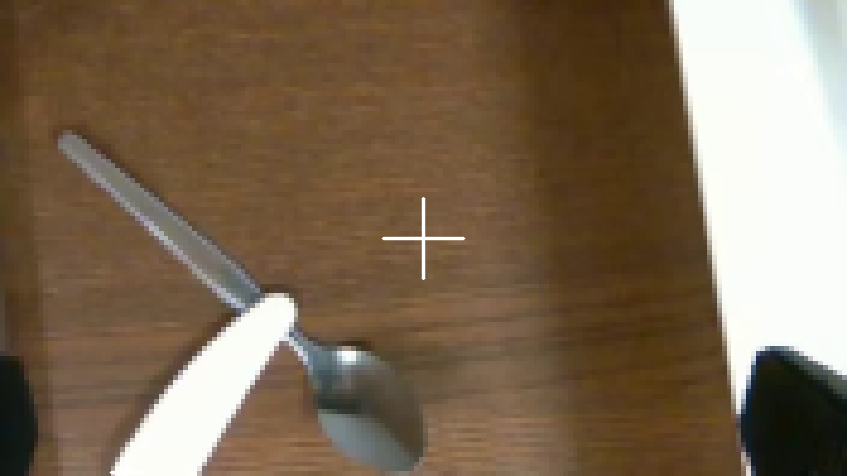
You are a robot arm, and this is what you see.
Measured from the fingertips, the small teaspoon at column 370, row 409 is 0.135 metres away.
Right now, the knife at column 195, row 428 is 0.147 metres from the gripper tips.
